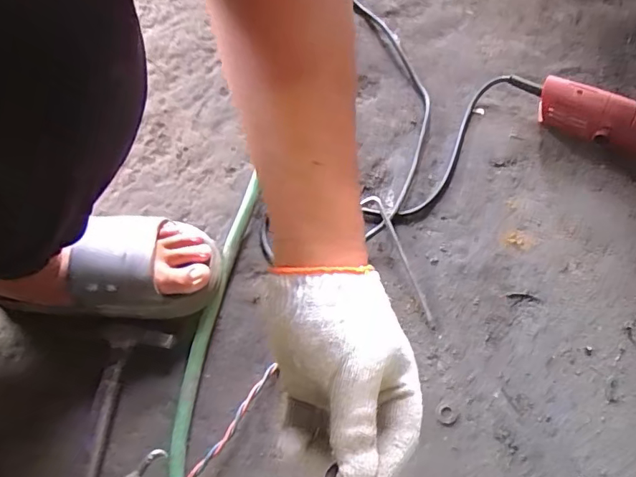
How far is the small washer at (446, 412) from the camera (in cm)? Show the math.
Edge pixels: (447, 402), (447, 427)
Real size ≈ 2.8 cm
Size in the image = 427 - 402 = 25 px
Focal length ≈ 470 px
Depth = focal length * real size / size in the image = 470 * 2.8 / 25 = 52.6 cm
